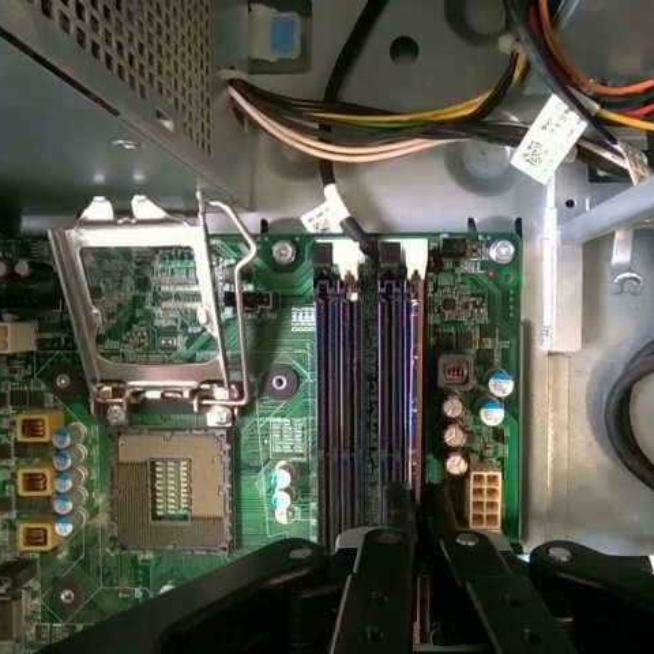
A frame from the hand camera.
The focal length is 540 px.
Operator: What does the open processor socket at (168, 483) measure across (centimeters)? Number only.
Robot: 4.0
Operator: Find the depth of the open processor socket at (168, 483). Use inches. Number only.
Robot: 7.2
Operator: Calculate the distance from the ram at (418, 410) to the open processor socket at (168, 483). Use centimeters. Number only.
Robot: 9.0
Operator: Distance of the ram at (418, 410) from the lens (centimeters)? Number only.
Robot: 16.5
